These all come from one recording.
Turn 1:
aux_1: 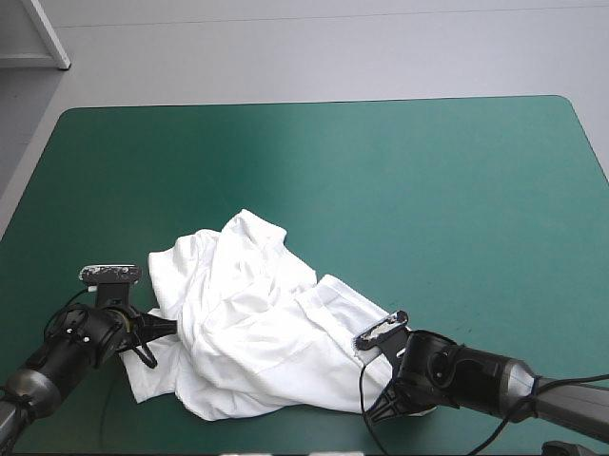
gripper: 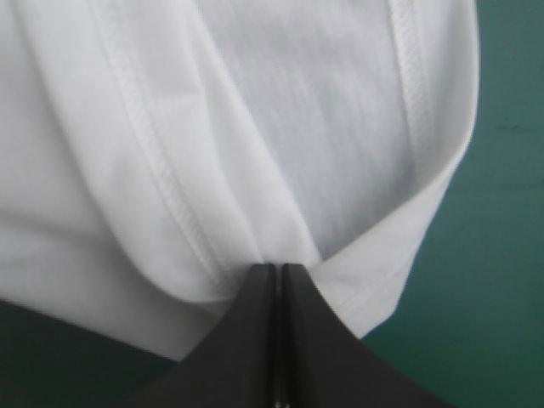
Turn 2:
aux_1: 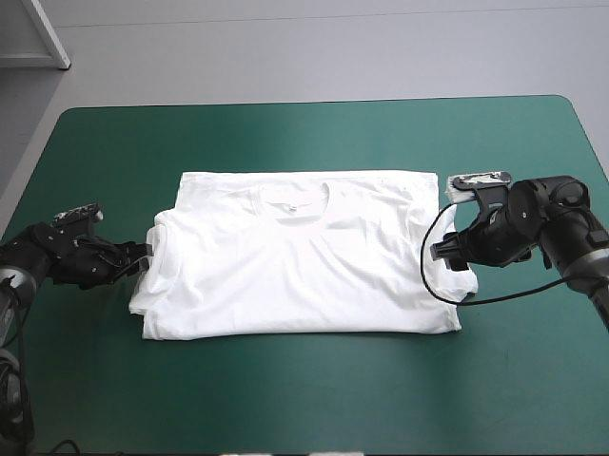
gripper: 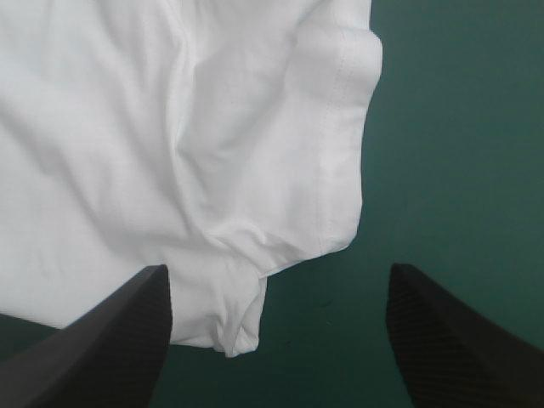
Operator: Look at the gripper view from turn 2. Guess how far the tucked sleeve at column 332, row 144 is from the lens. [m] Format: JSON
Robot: {"estimate_m": 0.228}
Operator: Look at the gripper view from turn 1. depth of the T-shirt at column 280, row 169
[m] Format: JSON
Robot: {"estimate_m": 0.120}
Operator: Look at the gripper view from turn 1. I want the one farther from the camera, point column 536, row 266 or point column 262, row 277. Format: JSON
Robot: {"estimate": "point column 536, row 266"}
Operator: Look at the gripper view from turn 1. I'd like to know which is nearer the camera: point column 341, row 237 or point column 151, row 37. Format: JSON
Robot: {"estimate": "point column 151, row 37"}
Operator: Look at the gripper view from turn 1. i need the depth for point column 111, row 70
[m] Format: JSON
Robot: {"estimate_m": 0.105}
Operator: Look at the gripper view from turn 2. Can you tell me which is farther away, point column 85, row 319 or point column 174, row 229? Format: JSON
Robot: {"estimate": "point column 174, row 229"}
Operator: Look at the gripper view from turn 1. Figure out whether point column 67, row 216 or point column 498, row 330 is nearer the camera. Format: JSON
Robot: {"estimate": "point column 67, row 216"}
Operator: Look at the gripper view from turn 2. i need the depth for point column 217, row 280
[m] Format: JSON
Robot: {"estimate_m": 0.232}
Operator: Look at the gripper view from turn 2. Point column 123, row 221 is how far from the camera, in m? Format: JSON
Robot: {"estimate_m": 0.232}
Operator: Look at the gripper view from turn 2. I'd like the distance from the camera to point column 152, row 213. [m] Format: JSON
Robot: {"estimate_m": 0.229}
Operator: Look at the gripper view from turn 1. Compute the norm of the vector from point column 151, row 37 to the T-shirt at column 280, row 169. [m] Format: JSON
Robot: {"estimate_m": 0.048}
